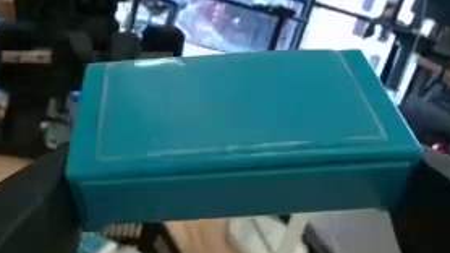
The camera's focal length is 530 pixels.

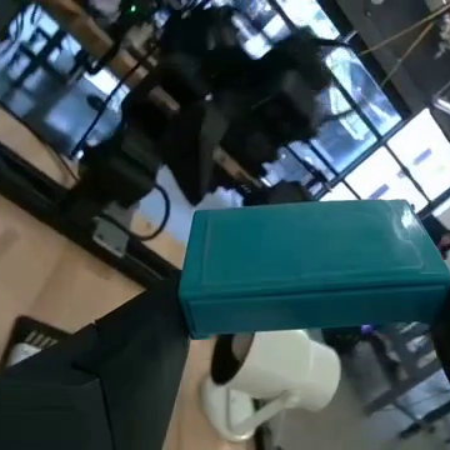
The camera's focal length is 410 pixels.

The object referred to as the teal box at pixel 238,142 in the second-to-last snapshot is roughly 6.2 cm long.
